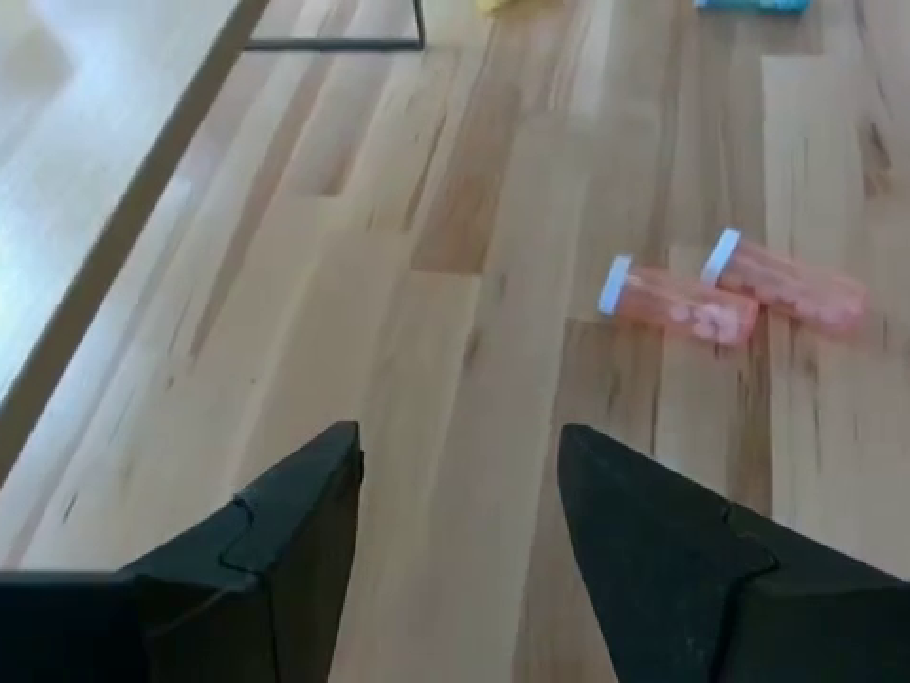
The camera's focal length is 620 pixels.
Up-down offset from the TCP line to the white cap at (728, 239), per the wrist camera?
8 millimetres up.
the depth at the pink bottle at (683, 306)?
277 millimetres.
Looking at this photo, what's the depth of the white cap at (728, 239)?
265 millimetres.
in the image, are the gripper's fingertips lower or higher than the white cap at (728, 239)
Lower.
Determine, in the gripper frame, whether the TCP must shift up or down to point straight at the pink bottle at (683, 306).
Down.
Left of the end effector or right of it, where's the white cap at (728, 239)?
Right.
